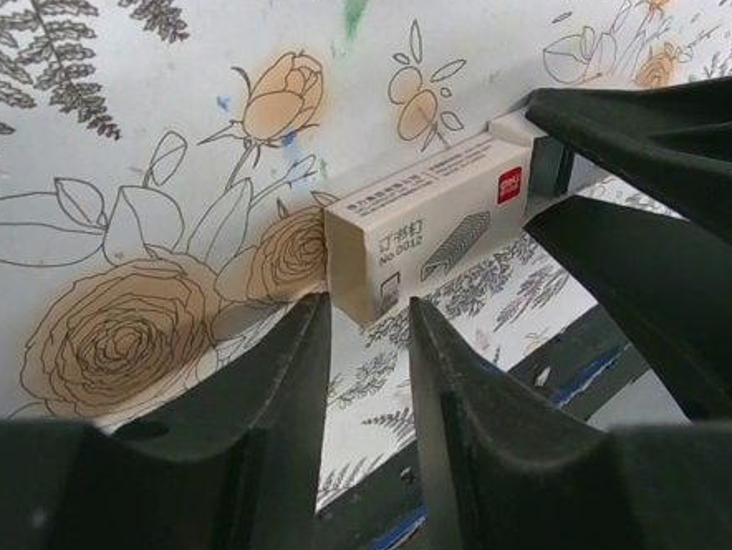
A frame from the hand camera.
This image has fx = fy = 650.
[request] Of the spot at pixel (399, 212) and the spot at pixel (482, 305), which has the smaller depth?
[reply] spot at pixel (399, 212)
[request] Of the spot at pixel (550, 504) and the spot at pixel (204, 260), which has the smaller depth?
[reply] spot at pixel (550, 504)
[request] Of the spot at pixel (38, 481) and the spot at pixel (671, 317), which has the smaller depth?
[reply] spot at pixel (38, 481)
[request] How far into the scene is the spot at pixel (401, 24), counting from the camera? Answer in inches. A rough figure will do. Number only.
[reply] 5
